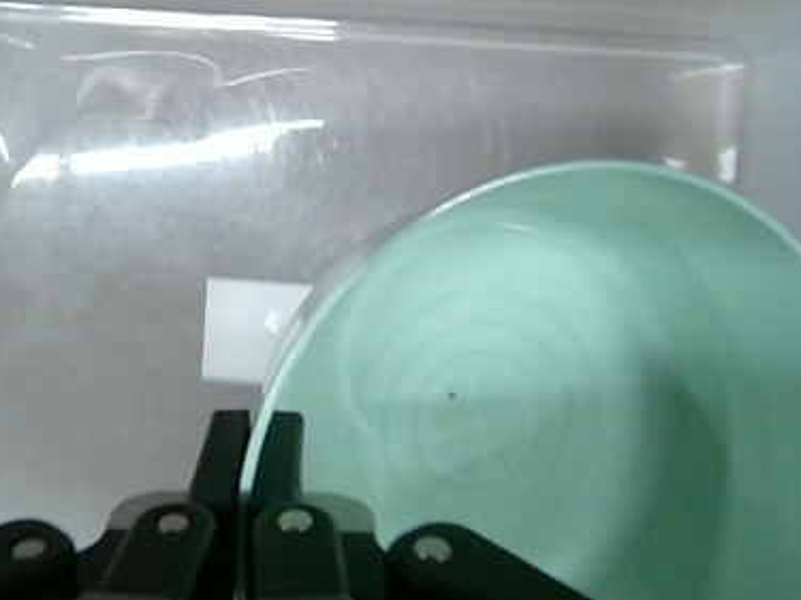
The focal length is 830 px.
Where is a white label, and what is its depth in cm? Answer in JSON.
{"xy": [240, 327], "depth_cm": 29.4}
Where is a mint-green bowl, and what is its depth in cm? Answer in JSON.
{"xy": [588, 406], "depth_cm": 18.6}
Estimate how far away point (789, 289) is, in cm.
15.3
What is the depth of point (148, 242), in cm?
29.6
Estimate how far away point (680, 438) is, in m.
0.180
